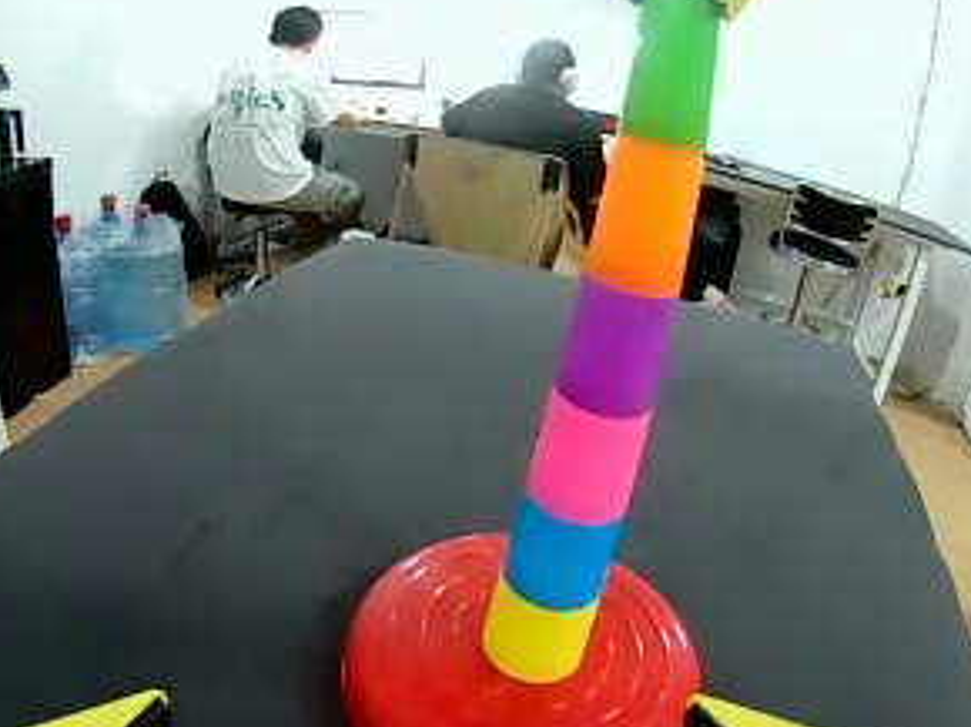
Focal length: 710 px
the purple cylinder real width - 33 mm
